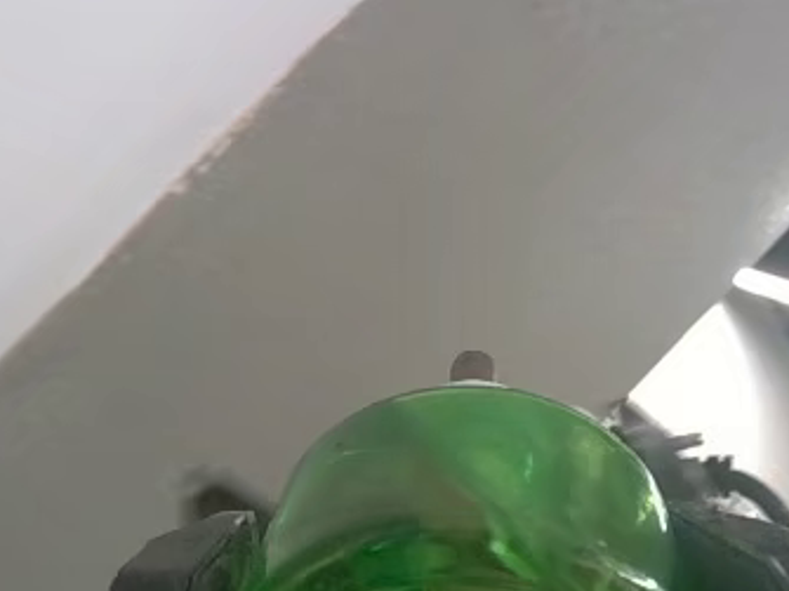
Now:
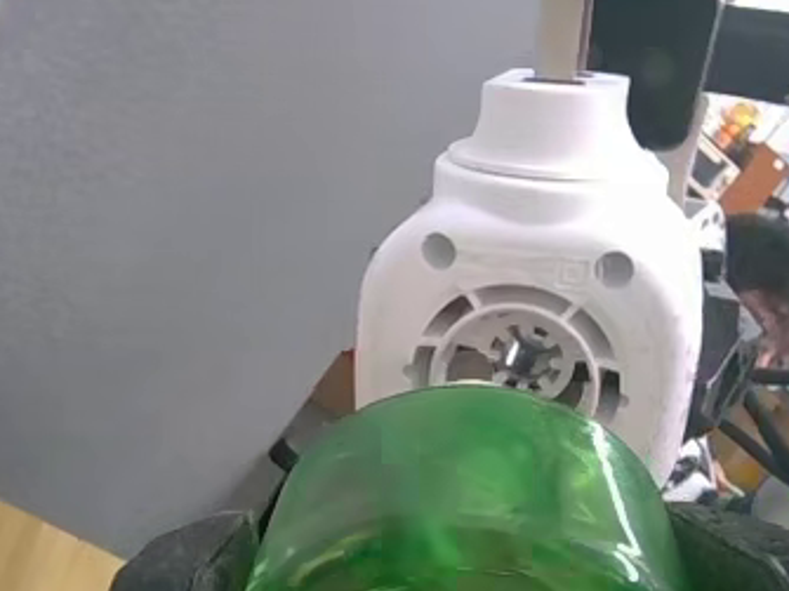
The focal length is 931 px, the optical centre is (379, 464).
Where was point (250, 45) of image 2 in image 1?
[238, 431]
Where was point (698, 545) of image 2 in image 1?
on the gripper
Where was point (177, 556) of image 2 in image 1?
on the gripper
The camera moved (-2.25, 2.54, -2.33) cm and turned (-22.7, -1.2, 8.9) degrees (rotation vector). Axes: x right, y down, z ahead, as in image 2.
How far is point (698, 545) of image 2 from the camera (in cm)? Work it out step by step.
In image 1: it moves with the camera, so can't triangulate
Depth by eye ≈ 8.7 cm
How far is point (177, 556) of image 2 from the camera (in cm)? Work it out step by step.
In image 1: it moves with the camera, so can't triangulate
Depth by eye ≈ 8.5 cm
